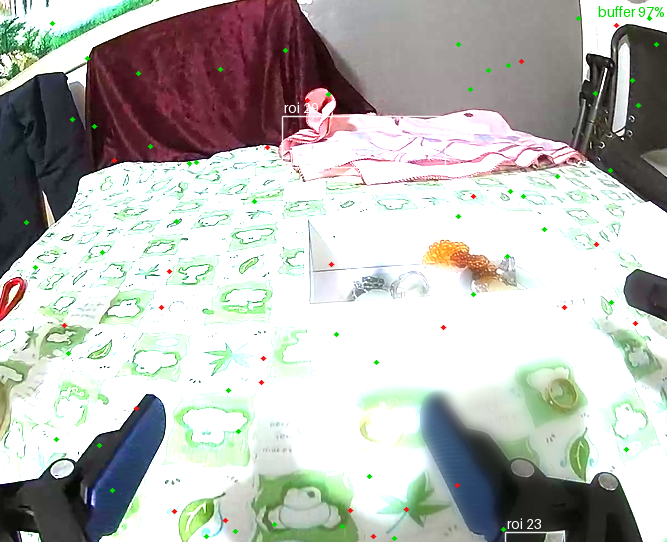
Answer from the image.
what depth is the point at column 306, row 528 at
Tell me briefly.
Approximately 111 millimetres.
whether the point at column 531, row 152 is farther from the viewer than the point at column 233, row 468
Yes.
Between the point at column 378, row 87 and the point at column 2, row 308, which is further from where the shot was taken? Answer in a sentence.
The point at column 378, row 87 sits farther back.
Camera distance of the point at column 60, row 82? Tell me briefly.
Depth: 521 millimetres.
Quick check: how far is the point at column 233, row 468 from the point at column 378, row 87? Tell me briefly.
Approximately 804 millimetres.
